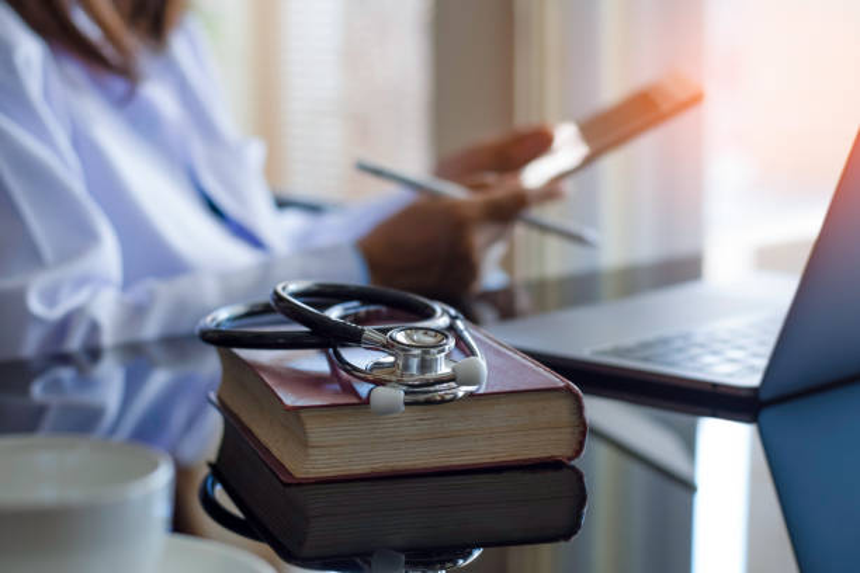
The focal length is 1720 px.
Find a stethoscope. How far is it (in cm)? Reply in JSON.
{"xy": [340, 329], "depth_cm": 70.8}
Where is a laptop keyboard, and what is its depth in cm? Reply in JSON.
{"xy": [707, 348], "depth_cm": 94.2}
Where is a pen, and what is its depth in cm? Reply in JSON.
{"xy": [463, 193], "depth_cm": 136.6}
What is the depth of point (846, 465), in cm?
74.2
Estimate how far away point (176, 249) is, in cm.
142.0
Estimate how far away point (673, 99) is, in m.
1.274
